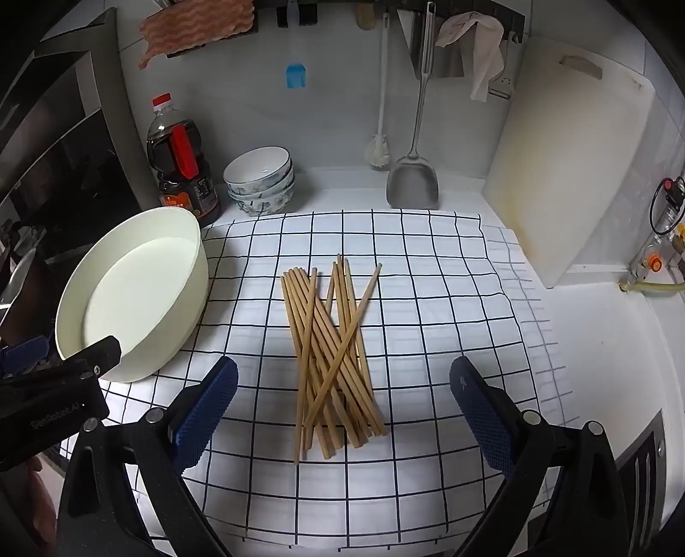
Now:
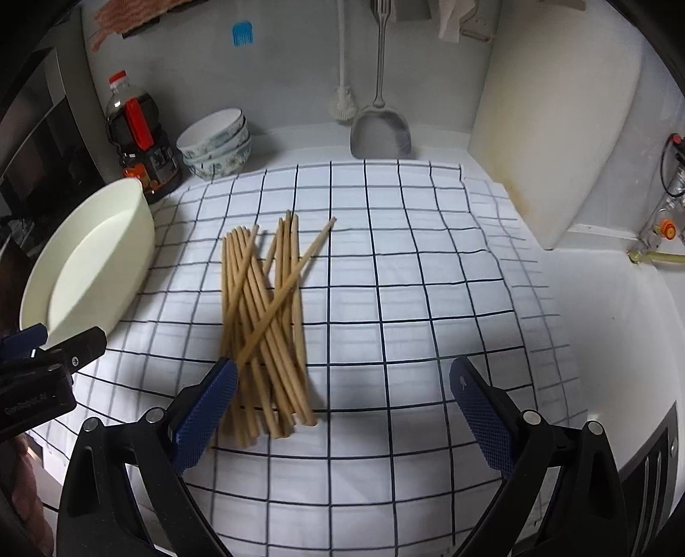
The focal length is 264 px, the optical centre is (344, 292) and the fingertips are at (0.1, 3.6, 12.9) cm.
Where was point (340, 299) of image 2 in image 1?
[393, 336]
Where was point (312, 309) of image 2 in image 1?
[372, 344]
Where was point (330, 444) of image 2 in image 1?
[394, 449]
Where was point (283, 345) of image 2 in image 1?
[355, 375]
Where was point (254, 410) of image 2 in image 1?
[336, 428]
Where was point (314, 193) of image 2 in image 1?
[359, 239]
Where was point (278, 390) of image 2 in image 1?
[355, 411]
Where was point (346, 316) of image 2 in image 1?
[399, 350]
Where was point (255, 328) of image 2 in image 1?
[329, 361]
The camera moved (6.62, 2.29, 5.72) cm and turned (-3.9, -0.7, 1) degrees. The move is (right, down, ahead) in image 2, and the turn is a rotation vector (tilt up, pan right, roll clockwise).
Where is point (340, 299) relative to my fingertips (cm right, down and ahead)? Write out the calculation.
Match in image 1: (393, 336)
Lens distortion: small
Without the rotation = (393, 336) rotated by (3.9, 0.7, -1) degrees = (396, 317)
Parallax in x = 396 - 340 = 56 px
Pixels from centre = 396 - 344 = 52 px
Depth = (focal length * move right - pixels from centre * move ahead) / parallax = (264 * 6.62 - 52 * 5.72) / 56 = (1747.68 - 297.44) / 56 = 1450.24 / 56 = 25.9 cm
Right of the camera = (x - centre x) * depth / focal length = (340 - 344) * 25.9 / 264 = -0.4 cm
Down from the camera = (y - centre y) * depth / focal length = (299 - 292) * 25.9 / 264 = 0.7 cm
Offset = (right, down, depth) - fingertips = (-0.4, 0.7, 25.9) - (0.1, 3.6, 12.9) = (-0.5, -2.9, 13.0) cm
Would the fingertips close on that exact spot? no
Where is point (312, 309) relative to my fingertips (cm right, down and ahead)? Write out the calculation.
Match in image 1: (372, 344)
Lens distortion: small
Without the rotation = (372, 344) rotated by (3.9, 0.7, -1) degrees = (376, 325)
Parallax in x = 376 - 312 = 64 px
Pixels from centre = 376 - 344 = 32 px
Depth = (focal length * move right - pixels from centre * move ahead) / parallax = (264 * 6.62 - 32 * 5.72) / 64 = (1747.68 - 183.04) / 64 = 1564.64 / 64 = 24.4 cm
Right of the camera = (x - centre x) * depth / focal length = (312 - 344) * 24.4 / 264 = -3.0 cm
Down from the camera = (y - centre y) * depth / focal length = (309 - 292) * 24.4 / 264 = 1.6 cm
Offset = (right, down, depth) - fingertips = (-3.0, 1.6, 24.4) - (0.1, 3.6, 12.9) = (-3.1, -2.0, 11.5) cm
Would the fingertips close on that exact spot? no
